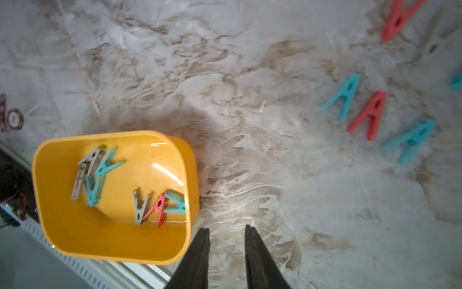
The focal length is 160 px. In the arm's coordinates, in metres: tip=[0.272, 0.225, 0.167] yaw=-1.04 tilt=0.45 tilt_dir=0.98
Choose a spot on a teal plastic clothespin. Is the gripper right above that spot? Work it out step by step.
Teal plastic clothespin: at (105, 167)
Where the gripper would land: (249, 174)
Gap right in the image ≈ -0.243 m
Gap up in the image ≈ 0.000 m
Image right, in the arm's axes = (cos(yaw), sin(yaw)) = (cos(-1.04), sin(-1.04)) = (0.506, -0.862)
Image up, in the arm's axes = (-sin(yaw), cos(yaw)) = (0.862, 0.506)
Move = gap right × image right + gap up × image up = -0.243 × (0.506, -0.862) + 0.000 × (0.862, 0.506) = (-0.123, 0.209) m
New position = tip + move = (0.272, 0.225) + (-0.123, 0.209) = (0.149, 0.434) m
Length of the move = √((-0.123)² + 0.209²) = 0.243 m
Lined up (within 0.02 m)? 0.243 ≥ 0.02, so no
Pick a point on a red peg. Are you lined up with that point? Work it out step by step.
Red peg: at (373, 109)
Where the gripper would land: (249, 174)
Gap right in the image ≈ 0.148 m
Gap up in the image ≈ 0.084 m
Image right, in the arm's axes = (cos(yaw), sin(yaw)) = (cos(-1.04), sin(-1.04)) = (0.506, -0.862)
Image up, in the arm's axes = (-sin(yaw), cos(yaw)) = (0.862, 0.506)
Move = gap right × image right + gap up × image up = 0.148 × (0.506, -0.862) + 0.084 × (0.862, 0.506) = (0.147, -0.085) m
New position = tip + move = (0.272, 0.225) + (0.147, -0.085) = (0.419, 0.140) m
Length of the move = √(0.147² + (-0.085)²) = 0.170 m
Lined up (within 0.02 m)? 0.170 ≥ 0.02, so no
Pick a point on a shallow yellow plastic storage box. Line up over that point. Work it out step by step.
Shallow yellow plastic storage box: at (98, 232)
Where the gripper would land: (249, 174)
Gap right in the image ≈ -0.256 m
Gap up in the image ≈ -0.104 m
Image right, in the arm's axes = (cos(yaw), sin(yaw)) = (cos(-1.04), sin(-1.04)) = (0.506, -0.862)
Image up, in the arm's axes = (-sin(yaw), cos(yaw)) = (0.862, 0.506)
Move = gap right × image right + gap up × image up = -0.256 × (0.506, -0.862) + (-0.104) × (0.862, 0.506) = (-0.219, 0.168) m
New position = tip + move = (0.272, 0.225) + (-0.219, 0.168) = (0.053, 0.393) m
Length of the move = √((-0.219)² + 0.168²) = 0.276 m
Lined up to begin with (within 0.02 m)? 0.276 ≥ 0.02, so no
